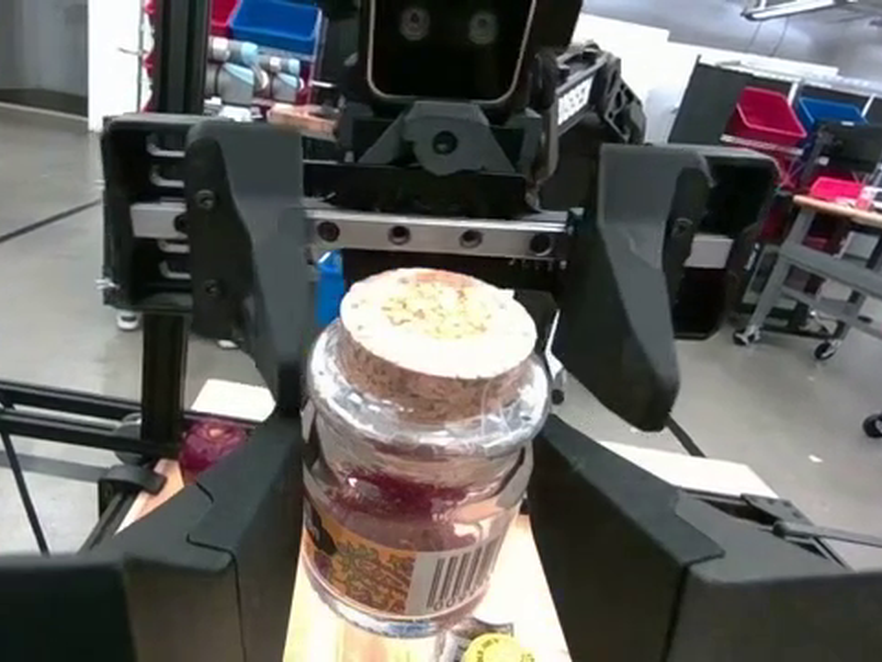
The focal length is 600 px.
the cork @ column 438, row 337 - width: 30 millimetres
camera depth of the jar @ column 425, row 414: 86 millimetres
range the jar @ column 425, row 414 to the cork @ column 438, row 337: 12 millimetres
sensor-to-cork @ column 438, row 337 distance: 91 millimetres
